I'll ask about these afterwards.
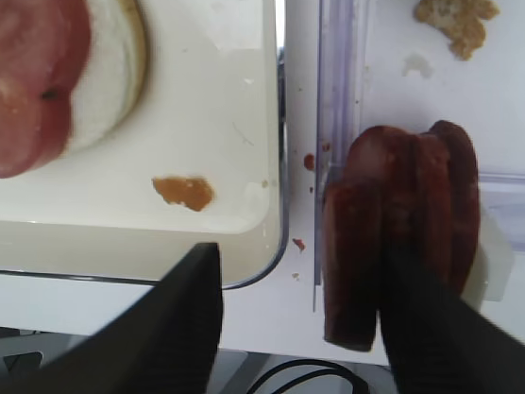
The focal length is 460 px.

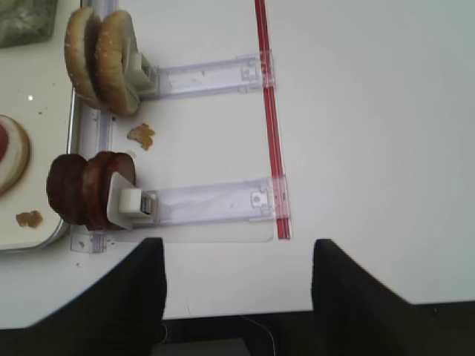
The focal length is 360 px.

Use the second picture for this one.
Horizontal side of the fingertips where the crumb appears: left
